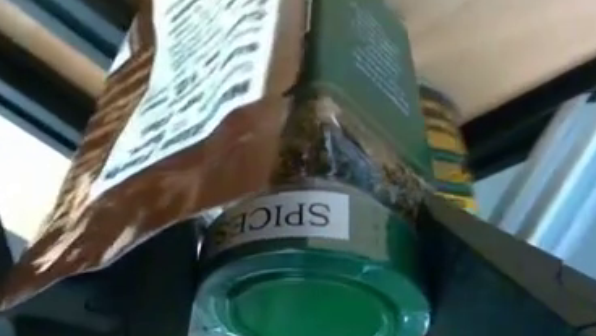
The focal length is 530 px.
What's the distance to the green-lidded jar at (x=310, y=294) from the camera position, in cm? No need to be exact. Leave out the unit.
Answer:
9
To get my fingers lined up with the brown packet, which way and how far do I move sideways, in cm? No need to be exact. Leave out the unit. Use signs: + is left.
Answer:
+2
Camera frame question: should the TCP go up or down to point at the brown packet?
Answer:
up
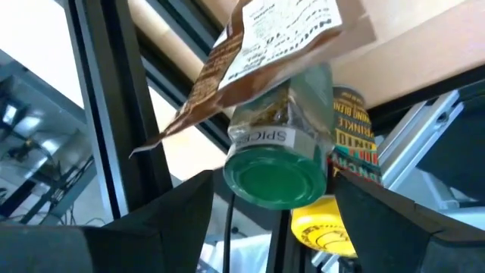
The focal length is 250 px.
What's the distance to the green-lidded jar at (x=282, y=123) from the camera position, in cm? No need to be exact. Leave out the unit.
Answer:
10
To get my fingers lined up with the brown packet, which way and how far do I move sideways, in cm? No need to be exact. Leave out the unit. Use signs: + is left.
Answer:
+1
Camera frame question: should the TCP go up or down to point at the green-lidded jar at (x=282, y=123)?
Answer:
up
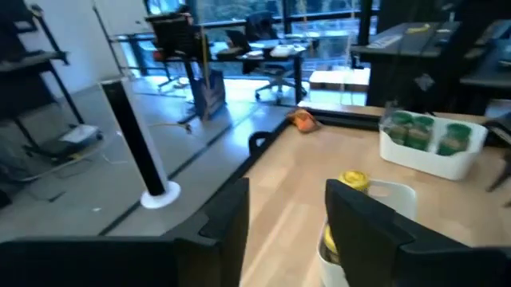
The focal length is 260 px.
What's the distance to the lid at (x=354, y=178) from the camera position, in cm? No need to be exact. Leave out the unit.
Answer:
44
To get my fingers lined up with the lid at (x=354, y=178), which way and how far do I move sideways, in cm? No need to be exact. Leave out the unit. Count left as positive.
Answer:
-15
